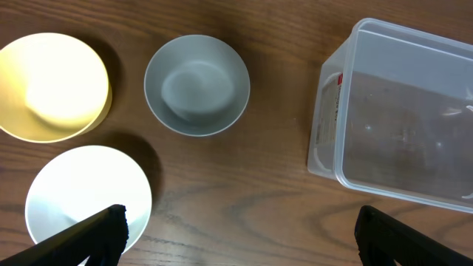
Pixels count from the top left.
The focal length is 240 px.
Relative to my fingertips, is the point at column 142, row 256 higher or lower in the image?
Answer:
lower
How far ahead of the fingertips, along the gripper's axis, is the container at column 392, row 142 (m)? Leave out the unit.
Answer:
0.240
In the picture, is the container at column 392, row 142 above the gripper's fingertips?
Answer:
yep
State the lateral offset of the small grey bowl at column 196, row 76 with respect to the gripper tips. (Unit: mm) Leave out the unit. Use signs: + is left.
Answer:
55
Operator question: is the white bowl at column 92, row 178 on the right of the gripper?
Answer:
nope
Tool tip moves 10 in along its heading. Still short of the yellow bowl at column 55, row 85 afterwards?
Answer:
nope
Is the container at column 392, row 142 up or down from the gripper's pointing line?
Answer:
down
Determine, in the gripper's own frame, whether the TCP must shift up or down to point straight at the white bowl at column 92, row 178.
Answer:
down
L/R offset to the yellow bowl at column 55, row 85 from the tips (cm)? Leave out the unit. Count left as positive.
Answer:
22.5
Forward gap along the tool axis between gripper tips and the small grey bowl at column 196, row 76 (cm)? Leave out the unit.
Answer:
25.0
